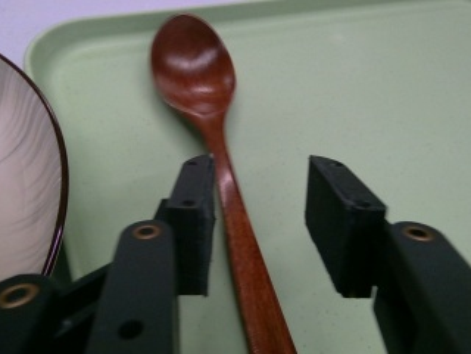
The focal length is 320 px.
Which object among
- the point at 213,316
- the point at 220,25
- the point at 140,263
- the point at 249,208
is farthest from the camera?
the point at 220,25

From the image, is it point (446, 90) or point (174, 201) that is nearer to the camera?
point (174, 201)

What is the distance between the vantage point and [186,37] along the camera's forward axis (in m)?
0.163

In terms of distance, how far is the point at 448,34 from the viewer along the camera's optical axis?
252 millimetres

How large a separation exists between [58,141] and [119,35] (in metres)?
0.106

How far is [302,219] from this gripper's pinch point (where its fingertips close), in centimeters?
3.8

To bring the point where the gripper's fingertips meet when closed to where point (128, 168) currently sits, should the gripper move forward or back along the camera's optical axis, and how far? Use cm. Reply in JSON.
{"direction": "forward", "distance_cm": 2.6}

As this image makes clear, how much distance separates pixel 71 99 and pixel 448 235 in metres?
0.189

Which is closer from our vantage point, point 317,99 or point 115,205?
point 115,205

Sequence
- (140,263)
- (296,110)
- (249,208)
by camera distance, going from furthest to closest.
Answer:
1. (296,110)
2. (249,208)
3. (140,263)

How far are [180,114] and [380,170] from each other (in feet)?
0.341

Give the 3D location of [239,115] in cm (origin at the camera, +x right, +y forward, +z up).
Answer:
(0.2, 16.6, 3.2)

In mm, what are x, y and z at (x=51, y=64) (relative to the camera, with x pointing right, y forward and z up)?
(-92, 158, 57)

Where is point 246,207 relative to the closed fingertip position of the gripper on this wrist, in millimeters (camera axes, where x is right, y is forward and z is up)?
(-3, 24, -11)

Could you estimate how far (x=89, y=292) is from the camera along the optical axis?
64mm

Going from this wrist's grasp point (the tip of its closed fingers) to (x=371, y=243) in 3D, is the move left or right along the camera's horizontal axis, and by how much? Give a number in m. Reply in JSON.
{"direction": "right", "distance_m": 0.024}

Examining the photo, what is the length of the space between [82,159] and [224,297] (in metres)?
0.084

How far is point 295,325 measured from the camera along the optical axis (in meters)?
0.115

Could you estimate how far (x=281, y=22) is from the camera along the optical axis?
219 millimetres

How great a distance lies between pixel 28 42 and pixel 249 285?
177mm

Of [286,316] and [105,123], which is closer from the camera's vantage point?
[286,316]

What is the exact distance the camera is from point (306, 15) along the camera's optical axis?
0.228 metres

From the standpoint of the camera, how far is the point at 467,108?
203mm

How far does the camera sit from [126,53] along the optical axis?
0.177 m

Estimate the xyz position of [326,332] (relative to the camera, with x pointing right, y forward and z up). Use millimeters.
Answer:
(33, 115, -56)

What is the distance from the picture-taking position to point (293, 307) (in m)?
0.118

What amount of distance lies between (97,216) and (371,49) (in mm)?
205
